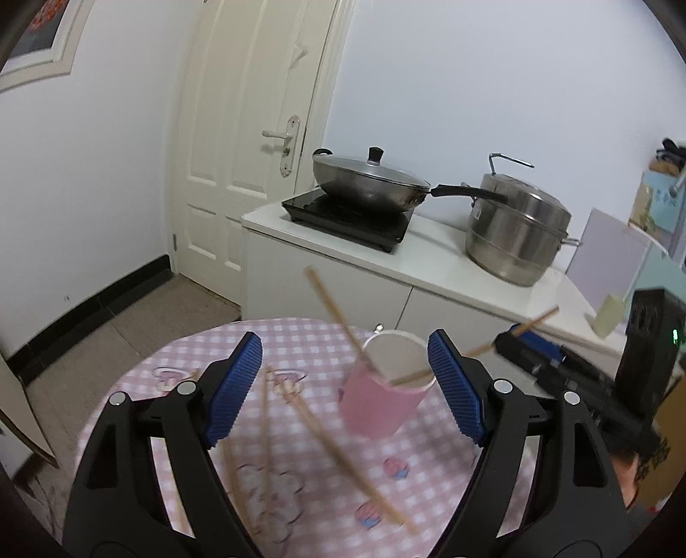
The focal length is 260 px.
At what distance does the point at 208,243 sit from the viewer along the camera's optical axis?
4.364ft

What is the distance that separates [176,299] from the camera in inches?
52.00

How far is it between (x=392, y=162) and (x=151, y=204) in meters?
1.36

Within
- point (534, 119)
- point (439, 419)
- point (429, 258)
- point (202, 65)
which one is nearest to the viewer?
point (439, 419)

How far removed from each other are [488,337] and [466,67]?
0.86 m

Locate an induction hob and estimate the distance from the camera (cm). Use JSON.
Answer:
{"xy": [347, 215], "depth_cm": 60.9}

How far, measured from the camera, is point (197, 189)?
1.21 m

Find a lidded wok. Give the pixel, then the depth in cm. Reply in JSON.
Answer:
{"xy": [369, 180], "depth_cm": 56.5}

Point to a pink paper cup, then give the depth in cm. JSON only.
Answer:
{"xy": [382, 395], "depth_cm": 21.7}

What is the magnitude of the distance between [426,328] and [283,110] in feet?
3.10

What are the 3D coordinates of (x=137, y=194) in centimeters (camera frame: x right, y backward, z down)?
(-117.0, -111.4, -39.6)

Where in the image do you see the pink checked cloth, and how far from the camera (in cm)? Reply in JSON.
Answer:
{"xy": [300, 339], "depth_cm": 38.1}

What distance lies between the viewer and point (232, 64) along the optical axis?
88.4 cm

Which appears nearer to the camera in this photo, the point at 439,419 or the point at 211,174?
the point at 439,419

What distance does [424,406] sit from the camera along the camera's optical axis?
1.024ft

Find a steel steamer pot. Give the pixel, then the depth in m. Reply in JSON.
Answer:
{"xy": [519, 232], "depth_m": 0.524}

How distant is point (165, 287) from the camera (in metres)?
1.38

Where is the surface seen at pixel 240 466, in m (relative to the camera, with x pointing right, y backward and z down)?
(-0.106, -0.195, 0.203)

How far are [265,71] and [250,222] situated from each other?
792 mm

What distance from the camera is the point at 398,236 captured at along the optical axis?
556 millimetres

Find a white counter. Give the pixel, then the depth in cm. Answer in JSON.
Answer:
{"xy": [429, 266], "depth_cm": 55.2}

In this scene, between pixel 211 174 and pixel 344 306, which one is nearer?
pixel 344 306

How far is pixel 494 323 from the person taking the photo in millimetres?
474
